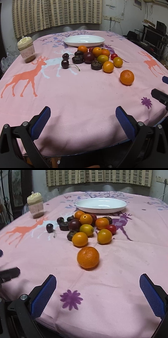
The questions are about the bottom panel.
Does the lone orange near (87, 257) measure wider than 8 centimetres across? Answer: nope
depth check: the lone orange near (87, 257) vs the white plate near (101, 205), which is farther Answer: white plate
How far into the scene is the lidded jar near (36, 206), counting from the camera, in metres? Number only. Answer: 0.408
